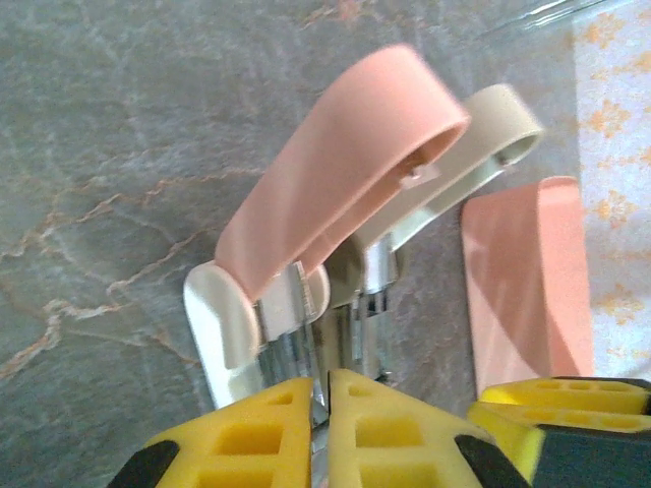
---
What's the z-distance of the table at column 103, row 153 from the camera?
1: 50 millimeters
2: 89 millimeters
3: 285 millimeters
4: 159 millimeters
2
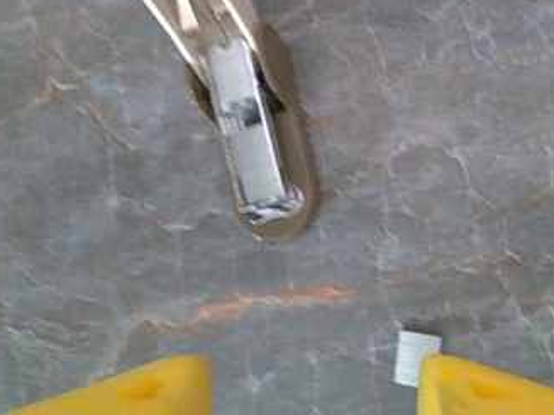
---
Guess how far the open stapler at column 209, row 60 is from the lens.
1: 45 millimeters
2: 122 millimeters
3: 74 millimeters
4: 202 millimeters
4
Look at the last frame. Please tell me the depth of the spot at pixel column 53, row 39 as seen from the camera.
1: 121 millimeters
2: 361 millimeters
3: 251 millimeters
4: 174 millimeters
3
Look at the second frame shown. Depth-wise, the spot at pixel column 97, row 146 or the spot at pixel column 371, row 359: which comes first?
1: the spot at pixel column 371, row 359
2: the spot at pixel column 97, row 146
1
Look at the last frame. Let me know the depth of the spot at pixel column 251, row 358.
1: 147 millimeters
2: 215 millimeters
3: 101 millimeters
2
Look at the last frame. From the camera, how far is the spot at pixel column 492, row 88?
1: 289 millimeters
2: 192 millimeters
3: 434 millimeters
2
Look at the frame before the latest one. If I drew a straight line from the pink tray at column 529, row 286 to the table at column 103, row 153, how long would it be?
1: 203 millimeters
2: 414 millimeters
1
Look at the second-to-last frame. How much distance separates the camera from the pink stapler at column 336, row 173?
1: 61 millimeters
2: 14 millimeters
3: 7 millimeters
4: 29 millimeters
1
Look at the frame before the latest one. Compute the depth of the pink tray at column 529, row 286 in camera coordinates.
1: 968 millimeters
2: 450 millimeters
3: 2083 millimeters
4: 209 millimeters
4
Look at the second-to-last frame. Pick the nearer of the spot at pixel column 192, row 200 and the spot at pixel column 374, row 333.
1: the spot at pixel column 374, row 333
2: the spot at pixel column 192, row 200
2
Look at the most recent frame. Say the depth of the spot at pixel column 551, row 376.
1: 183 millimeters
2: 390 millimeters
1
